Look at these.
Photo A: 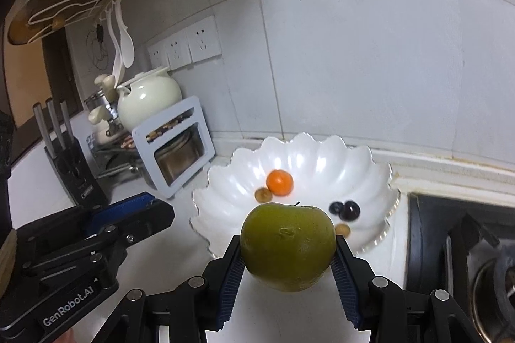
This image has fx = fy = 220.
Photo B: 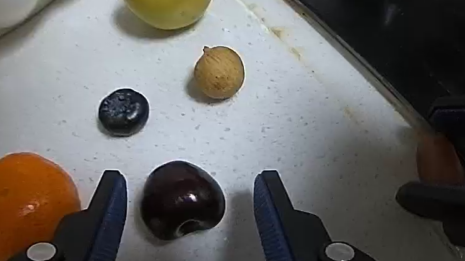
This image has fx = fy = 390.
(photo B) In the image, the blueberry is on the left.
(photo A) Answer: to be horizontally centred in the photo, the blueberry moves left.
